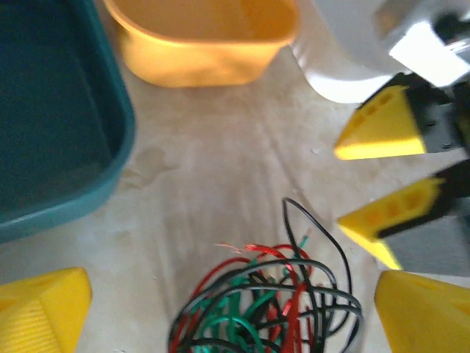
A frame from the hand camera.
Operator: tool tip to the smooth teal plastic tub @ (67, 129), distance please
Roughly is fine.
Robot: around 19 cm
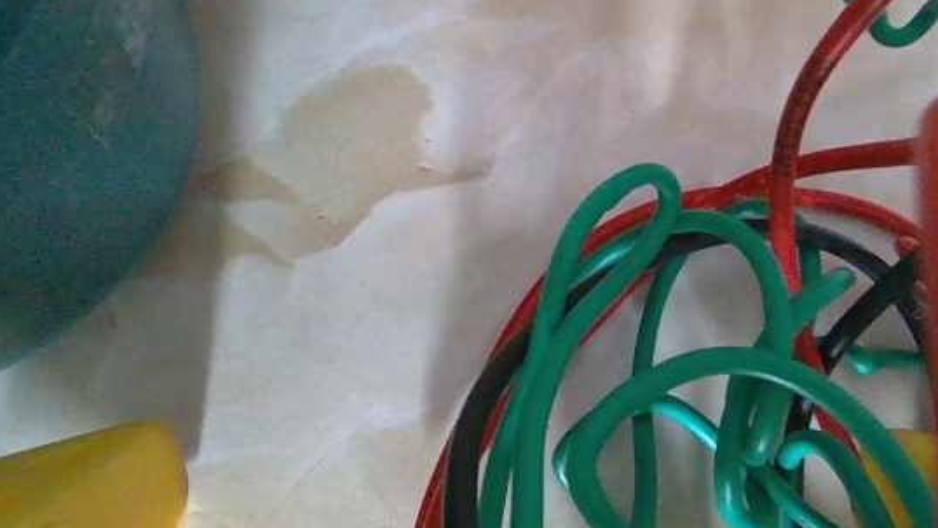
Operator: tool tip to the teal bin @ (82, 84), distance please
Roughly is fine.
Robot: around 7 cm
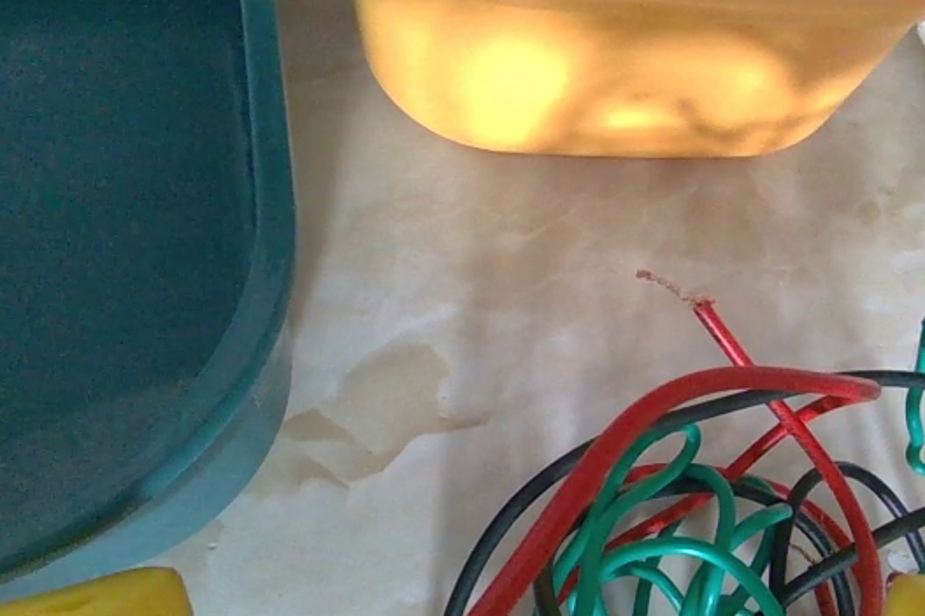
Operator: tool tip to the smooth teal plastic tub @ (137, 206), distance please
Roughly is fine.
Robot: around 14 cm
